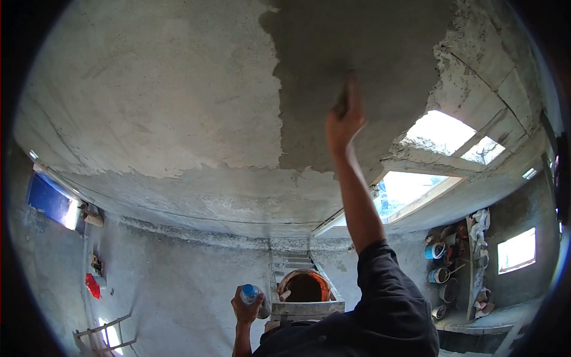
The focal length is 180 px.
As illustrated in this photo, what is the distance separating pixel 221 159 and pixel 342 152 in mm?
494

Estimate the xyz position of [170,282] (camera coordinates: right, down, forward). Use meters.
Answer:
(-1.660, 1.473, 1.864)

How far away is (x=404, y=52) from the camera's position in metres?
0.256

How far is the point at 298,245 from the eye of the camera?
2.442m

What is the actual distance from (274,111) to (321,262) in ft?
7.659

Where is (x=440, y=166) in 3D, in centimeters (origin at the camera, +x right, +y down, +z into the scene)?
(76.3, -5.9, 68.2)

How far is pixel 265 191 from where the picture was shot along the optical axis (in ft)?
3.189

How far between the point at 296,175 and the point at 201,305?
236.2cm

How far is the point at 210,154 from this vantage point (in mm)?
650

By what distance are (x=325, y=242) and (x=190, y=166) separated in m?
2.270

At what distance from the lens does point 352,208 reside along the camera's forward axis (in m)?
0.363

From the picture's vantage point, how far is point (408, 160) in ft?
2.191

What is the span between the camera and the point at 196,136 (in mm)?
541

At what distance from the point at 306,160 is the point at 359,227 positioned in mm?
378

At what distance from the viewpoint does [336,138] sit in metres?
0.335

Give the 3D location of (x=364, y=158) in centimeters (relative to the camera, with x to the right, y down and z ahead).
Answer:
(29.3, -7.5, 66.4)

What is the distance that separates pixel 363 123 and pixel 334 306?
79.8 centimetres

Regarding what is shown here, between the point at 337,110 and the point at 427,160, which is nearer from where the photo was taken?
the point at 337,110

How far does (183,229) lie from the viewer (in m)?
2.247
